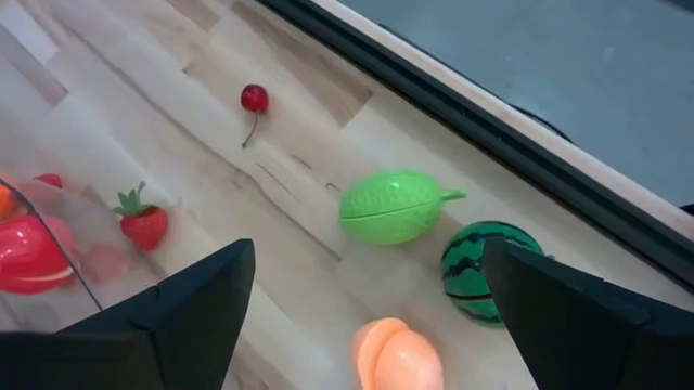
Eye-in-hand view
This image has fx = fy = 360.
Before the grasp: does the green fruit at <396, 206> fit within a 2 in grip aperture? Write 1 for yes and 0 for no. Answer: 0
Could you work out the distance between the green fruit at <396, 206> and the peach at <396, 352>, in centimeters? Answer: 8.5
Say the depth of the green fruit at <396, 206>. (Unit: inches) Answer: 8.6
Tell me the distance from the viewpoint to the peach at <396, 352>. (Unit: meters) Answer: 0.203
